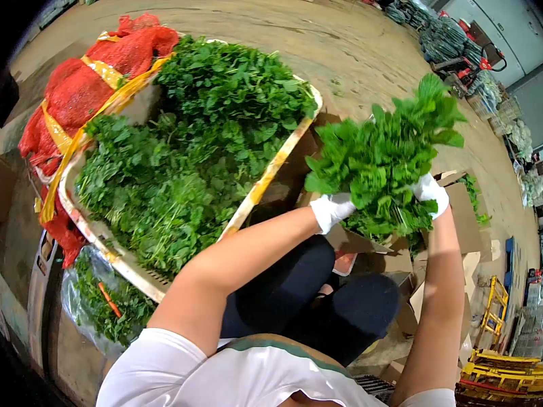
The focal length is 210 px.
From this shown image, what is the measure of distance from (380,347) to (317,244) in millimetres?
825

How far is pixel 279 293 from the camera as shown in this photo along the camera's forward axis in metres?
0.34

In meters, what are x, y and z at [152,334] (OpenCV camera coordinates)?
(-0.112, 0.117, 0.139)

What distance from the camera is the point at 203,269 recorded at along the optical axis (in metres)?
0.25

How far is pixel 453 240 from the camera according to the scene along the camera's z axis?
23.7cm

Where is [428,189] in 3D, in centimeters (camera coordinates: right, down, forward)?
(24.3, -2.4, 25.7)

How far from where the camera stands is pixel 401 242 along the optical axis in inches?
23.88

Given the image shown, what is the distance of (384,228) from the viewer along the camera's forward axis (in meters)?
0.32

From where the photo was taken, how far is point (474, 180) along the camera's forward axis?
44.7 cm

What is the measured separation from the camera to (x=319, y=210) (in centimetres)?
30.3

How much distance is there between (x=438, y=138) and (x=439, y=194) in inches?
3.91

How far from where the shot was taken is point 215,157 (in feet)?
1.78

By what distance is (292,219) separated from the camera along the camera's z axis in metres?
0.30

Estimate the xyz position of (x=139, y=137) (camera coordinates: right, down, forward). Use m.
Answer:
(-0.312, -0.154, 0.397)

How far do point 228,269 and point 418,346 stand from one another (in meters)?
0.30

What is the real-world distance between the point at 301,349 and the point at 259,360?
6.9cm
